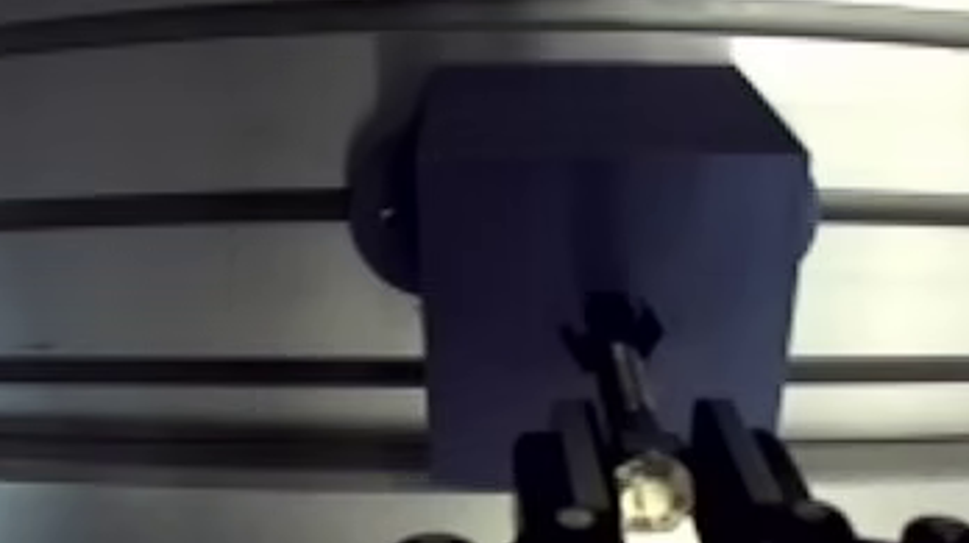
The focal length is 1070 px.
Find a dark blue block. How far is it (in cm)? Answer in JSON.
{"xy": [616, 182], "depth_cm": 19.7}
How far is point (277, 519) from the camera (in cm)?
31.0
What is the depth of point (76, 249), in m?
0.284
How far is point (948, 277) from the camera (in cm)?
27.7
